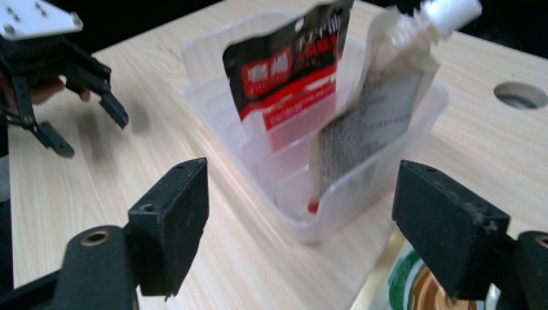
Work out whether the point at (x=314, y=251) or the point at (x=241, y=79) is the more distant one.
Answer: the point at (x=314, y=251)
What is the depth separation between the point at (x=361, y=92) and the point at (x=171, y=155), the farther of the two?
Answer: 163 millimeters
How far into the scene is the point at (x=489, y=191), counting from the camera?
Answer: 243 millimeters
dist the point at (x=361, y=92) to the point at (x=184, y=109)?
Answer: 276 millimeters
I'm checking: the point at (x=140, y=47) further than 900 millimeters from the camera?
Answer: no
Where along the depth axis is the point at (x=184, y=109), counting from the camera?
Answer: 375 millimeters
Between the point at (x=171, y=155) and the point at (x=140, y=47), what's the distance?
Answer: 310 millimeters
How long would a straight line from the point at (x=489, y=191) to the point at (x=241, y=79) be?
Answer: 232 millimeters
